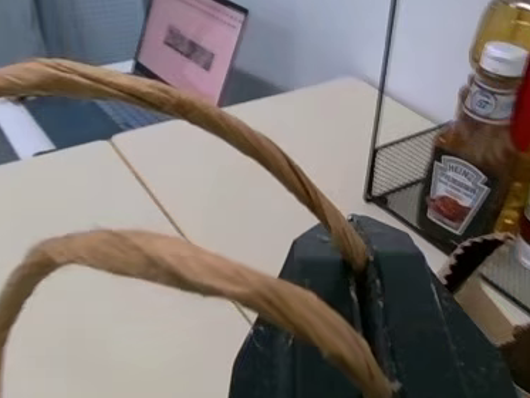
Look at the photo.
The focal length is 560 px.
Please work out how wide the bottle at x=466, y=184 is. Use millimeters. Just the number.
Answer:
65
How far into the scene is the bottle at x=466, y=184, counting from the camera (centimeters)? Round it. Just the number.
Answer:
48
